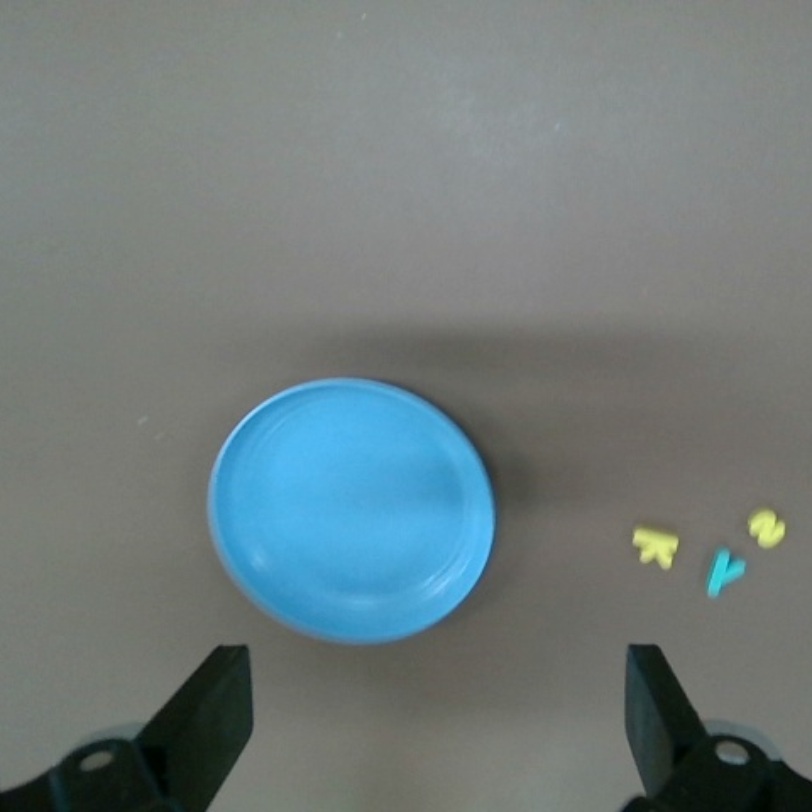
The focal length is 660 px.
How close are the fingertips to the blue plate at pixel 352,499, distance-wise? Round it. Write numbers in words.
Thirty-two centimetres.
